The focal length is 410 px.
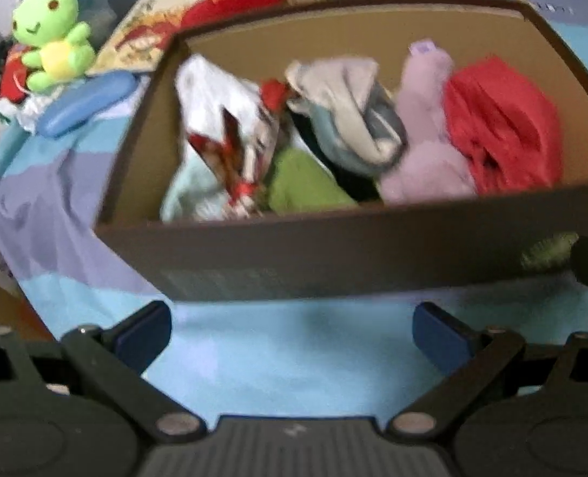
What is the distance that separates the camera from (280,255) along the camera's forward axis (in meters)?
0.210

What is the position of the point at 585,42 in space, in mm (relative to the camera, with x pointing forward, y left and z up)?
(360, -368, 237)

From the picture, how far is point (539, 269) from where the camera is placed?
0.230m

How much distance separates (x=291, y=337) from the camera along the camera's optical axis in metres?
0.260

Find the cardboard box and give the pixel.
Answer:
[367,249]

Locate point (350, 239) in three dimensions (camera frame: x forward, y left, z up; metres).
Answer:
(0.194, -0.027, 0.000)

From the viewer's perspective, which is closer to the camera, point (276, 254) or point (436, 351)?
point (436, 351)

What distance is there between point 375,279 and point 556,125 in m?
0.162

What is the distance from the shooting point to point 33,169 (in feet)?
1.398

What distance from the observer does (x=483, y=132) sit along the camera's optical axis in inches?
9.51

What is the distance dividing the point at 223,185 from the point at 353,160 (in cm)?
8.2

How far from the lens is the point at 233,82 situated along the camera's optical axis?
0.273 metres

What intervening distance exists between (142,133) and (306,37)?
6.29 inches

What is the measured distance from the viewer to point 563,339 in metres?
0.217

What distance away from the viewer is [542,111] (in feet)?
0.667

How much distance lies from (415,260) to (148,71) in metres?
0.433

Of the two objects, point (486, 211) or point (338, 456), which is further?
point (486, 211)

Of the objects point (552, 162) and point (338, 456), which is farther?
point (552, 162)
